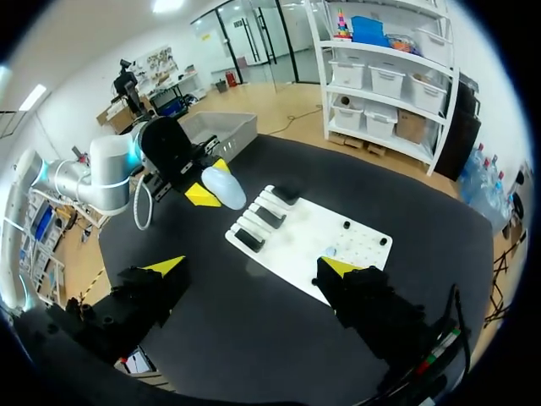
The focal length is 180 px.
Need to know if the grey box located at (x=221, y=128) is further from the camera than point (x=178, y=56). True or false?
Answer: false
How far away does point (x=188, y=300) sit from the point where this was shot? No need to be exact. Use a full sentence.
Answer: Looking through the camera, point (x=188, y=300) is about 29 cm away.
Can you tell if point (x=248, y=235) is closer to the camera than point (x=258, y=189)? True or false?
Answer: true
How much farther than point (x=347, y=260) is the board located at (x=292, y=222) from the camera? No need to be exact. Use a full sentence.
Answer: Subtracting the depth of point (x=347, y=260) from that of the board located at (x=292, y=222) gives 8 cm.
Is point (x=287, y=102) out past 100 cm from the camera? True or false?
Answer: true
What's the depth of point (x=297, y=91) in this frame? No need to be exact. Use a full sentence.
Answer: The photo places point (x=297, y=91) at a depth of 270 cm.
How far is the grey box located at (x=221, y=128) to the board located at (x=292, y=222)? No need to be exact. Use a full sentence.
Answer: The Euclidean distance from the grey box located at (x=221, y=128) to the board located at (x=292, y=222) measures 52 cm.
